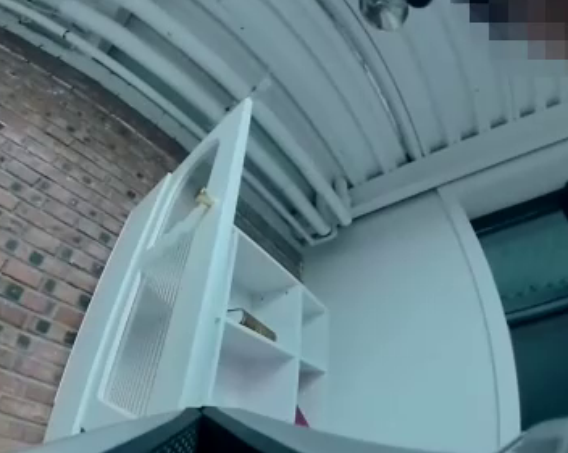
| the surface at <42, 147> observed depth | 0.592 m. |
| the surface at <323, 116> camera range | 1.583 m. |
| nearer of the surface at <367, 294> and the surface at <391, 381> | The surface at <391, 381>. |
| closer: the surface at <288, 400> or the surface at <430, 228> | The surface at <288, 400>. |
| d(the surface at <42, 147>, the surface at <200, 274>) | 0.883 m. |
| Distance (the surface at <430, 228>, the surface at <391, 381>) | 0.943 m. |
| depth at the surface at <200, 274> | 0.229 m. |
